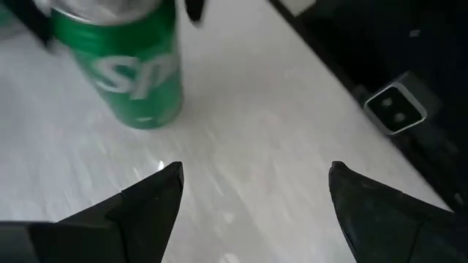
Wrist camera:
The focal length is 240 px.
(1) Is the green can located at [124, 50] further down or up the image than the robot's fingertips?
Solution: Up
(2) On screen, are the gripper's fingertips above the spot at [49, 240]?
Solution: Yes
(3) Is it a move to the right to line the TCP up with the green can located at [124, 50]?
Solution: No
